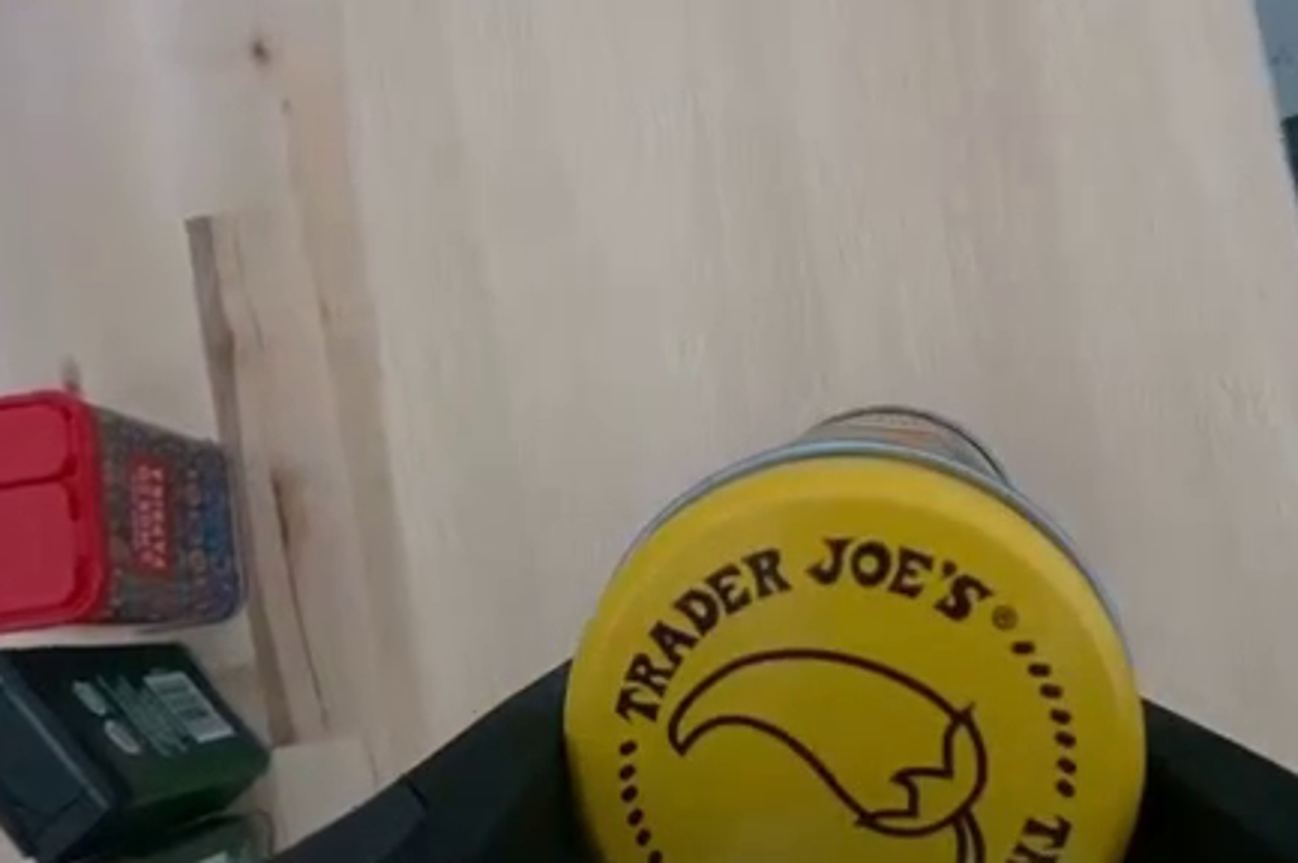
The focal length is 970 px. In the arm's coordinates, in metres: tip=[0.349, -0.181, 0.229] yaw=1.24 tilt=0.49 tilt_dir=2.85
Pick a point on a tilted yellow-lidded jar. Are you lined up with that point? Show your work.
Tilted yellow-lidded jar: pixel (852, 762)
Where the gripper would land: (838, 707)
Offset right in the picture ~ -0.001 m
Offset up in the picture ~ -0.003 m
Picture right, in the arm's axes = (cos(yaw), sin(yaw)) = (cos(1.24), sin(1.24)) = (0.325, 0.946)
Picture up, in the arm's axes = (-sin(yaw), cos(yaw)) = (-0.946, 0.325)
Move = offset right * picture right + offset up * picture up = -0.001 * (0.325, 0.946) + (-0.003) * (-0.946, 0.325) = (0.003, -0.002) m
New position = tip + move = (0.349, -0.181) + (0.003, -0.002) = (0.352, -0.183) m
Length of the move = sqrt(0.003**2 + (-0.002)**2) = 0.004 m
Lined up (within 0.02 m)? 0.004 < 0.02, so yes
